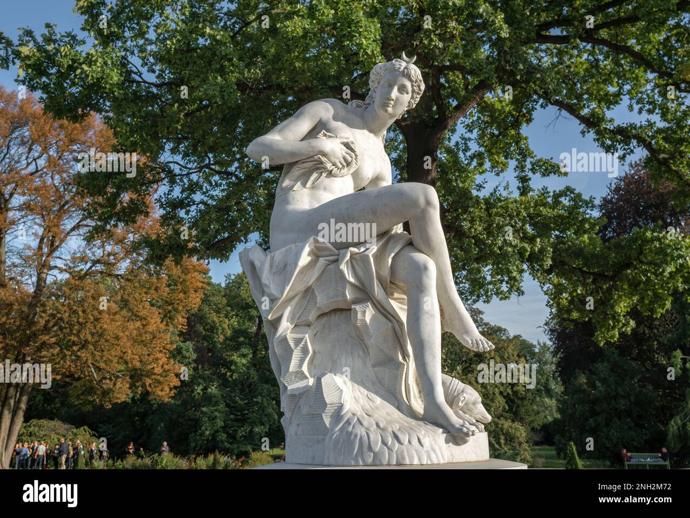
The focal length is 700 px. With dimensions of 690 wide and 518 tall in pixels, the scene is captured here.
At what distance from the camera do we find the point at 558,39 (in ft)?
41.4

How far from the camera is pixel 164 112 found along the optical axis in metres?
12.0

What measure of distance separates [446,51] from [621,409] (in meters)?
13.4

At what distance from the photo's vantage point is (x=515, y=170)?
1510 centimetres

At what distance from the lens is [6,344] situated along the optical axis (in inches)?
697

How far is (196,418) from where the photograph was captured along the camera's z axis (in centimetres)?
2386

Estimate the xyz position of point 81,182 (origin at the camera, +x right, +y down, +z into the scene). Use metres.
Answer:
(-4.82, -1.40, 12.80)

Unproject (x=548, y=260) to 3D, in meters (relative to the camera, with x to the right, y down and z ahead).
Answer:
(3.58, 0.03, 12.32)

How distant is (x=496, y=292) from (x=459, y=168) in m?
2.76

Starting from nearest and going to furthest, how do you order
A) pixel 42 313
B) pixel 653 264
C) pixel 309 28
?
pixel 309 28
pixel 653 264
pixel 42 313

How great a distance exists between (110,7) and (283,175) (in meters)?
8.92

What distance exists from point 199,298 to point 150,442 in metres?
6.52

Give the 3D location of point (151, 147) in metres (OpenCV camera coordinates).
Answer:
(-3.39, -1.96, 12.28)

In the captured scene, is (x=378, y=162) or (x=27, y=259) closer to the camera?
(x=378, y=162)

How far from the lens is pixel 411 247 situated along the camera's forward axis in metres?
4.43

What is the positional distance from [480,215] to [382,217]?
843 cm

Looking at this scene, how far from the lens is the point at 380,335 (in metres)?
4.30

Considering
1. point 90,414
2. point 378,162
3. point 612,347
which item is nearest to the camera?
point 378,162

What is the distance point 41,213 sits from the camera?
18760mm

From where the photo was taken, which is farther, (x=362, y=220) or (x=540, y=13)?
(x=540, y=13)

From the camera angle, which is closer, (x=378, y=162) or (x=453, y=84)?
(x=378, y=162)

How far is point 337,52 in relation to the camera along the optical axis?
10.6m
